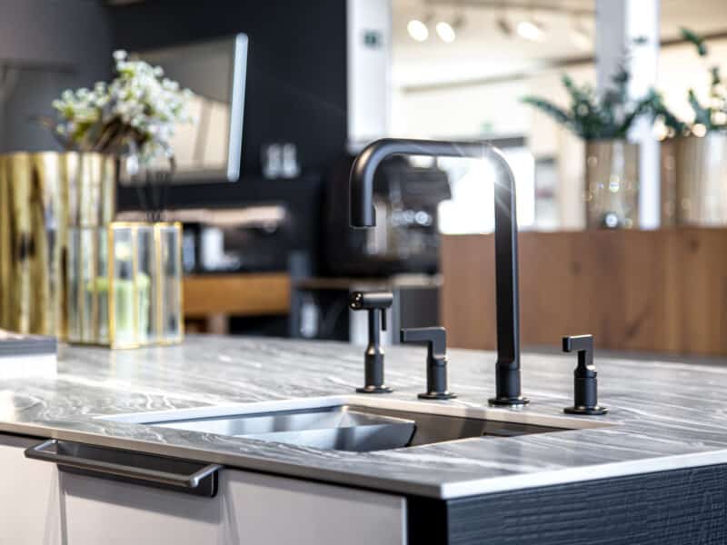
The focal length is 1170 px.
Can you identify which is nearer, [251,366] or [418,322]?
[251,366]

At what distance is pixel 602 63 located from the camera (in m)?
4.60

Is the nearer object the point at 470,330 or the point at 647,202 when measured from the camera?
the point at 470,330

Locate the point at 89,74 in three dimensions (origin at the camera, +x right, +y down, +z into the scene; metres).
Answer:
(-2.00, -1.45, 8.51)

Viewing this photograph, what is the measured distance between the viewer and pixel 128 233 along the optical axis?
2.35 metres

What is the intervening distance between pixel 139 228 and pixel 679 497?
1508mm

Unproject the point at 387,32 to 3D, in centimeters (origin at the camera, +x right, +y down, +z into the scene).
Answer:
(16, -157, 763)

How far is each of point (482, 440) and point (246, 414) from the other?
0.41m

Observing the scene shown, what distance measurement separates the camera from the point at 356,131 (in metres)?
7.58

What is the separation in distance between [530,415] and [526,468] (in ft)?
1.08

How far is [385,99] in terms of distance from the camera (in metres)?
7.60

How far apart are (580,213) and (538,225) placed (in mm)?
6927

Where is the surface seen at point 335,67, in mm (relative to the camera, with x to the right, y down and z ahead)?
(-180, -1329, 7566)

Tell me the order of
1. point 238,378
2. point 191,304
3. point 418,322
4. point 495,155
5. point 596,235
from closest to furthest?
point 495,155 < point 238,378 < point 596,235 < point 418,322 < point 191,304

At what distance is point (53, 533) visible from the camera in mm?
1326

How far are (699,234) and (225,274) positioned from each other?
4139mm

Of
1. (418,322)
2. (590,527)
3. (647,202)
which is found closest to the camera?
(590,527)

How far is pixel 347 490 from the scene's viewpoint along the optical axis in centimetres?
100

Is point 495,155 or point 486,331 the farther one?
point 486,331

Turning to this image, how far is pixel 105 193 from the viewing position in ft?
8.43

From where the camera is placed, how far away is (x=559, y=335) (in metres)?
3.46

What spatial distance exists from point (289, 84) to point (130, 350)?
562 cm

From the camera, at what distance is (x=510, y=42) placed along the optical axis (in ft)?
34.9
